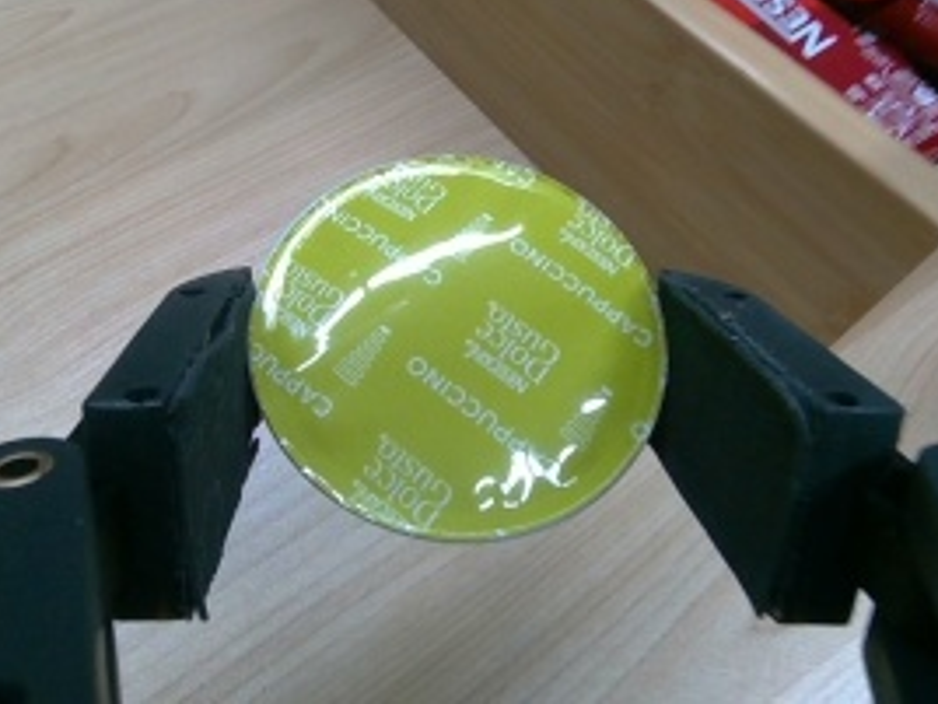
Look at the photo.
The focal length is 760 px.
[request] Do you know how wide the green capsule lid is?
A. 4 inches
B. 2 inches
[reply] B. 2 inches
